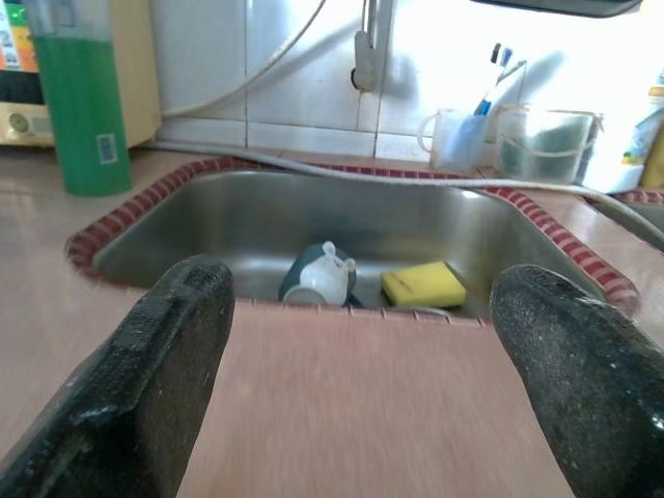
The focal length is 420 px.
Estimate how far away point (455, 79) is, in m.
0.576
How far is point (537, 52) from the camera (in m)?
0.558
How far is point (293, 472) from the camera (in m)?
0.153
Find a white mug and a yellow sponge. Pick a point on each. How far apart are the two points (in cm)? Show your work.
White mug: at (458, 140), depth: about 54.7 cm
Yellow sponge: at (430, 284), depth: about 54.8 cm
Offset across the image: about 19.3 cm
Depth offset = 54.8 - 54.7 = 0.1 cm
Straight-line distance = sqrt(offset across the image^2 + depth offset^2) = sqrt(19.3^2 + 0.1^2) = 19.3 cm
